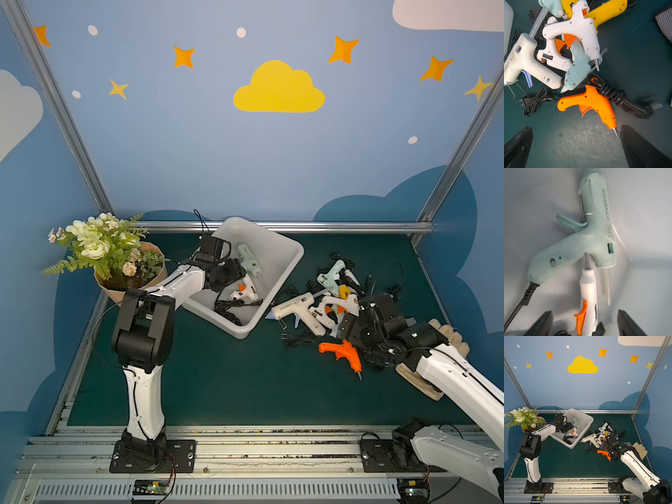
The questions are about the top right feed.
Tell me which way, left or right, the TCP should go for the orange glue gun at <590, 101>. Right.
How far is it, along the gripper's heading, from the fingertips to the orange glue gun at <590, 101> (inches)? 4.0 in.
